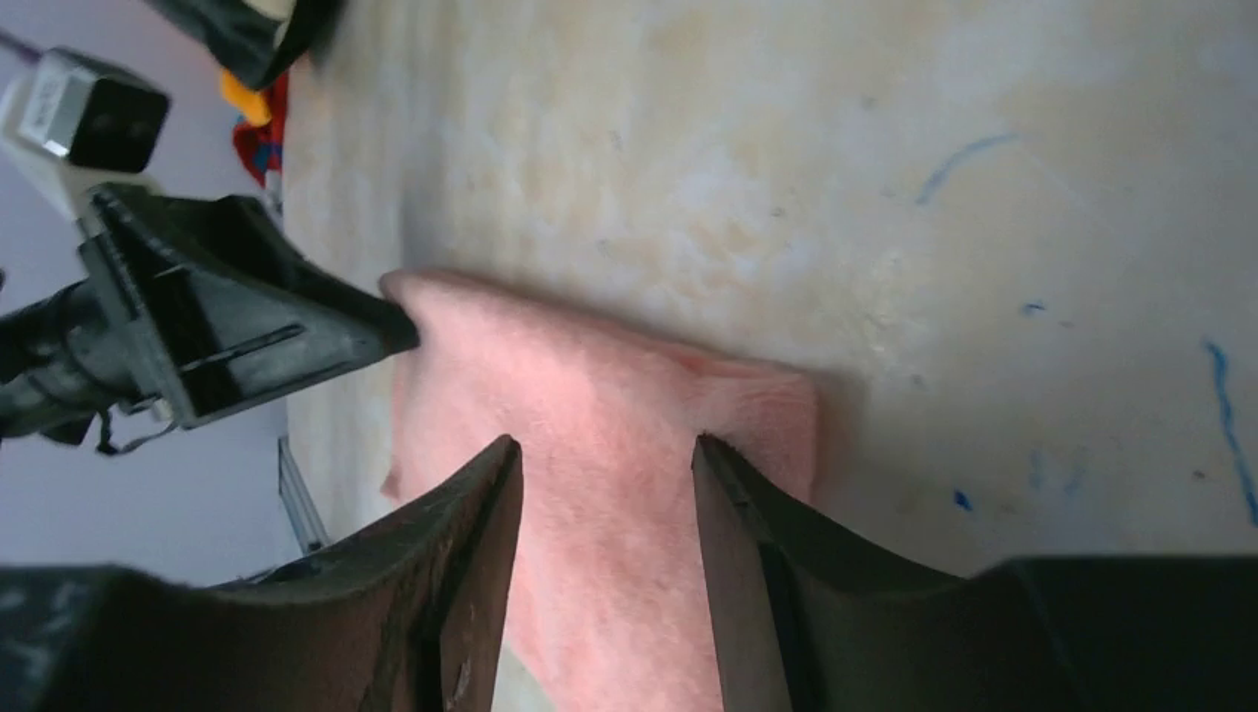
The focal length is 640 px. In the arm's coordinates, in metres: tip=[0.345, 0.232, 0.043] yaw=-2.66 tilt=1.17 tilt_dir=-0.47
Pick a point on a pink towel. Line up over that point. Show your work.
Pink towel: at (604, 396)
Going straight down, the gripper lands at: (662, 443)
Offset right in the image ≈ -0.022 m
Offset up in the image ≈ 0.010 m
Image right, in the arm's axes = (cos(yaw), sin(yaw)) = (cos(-2.66), sin(-2.66)) = (-0.886, -0.463)
Image up, in the arm's axes = (-sin(yaw), cos(yaw)) = (0.463, -0.886)
Move = offset right * image right + offset up * image up = -0.022 * (-0.886, -0.463) + 0.010 * (0.463, -0.886) = (0.024, 0.001) m
Target = tip + move = (0.345, 0.232) + (0.024, 0.001) = (0.369, 0.233) m
Distance to move = sqrt(0.024^2 + 0.001^2) = 0.024 m
Lined up already (within 0.02 m)? 0.024 >= 0.02, so no
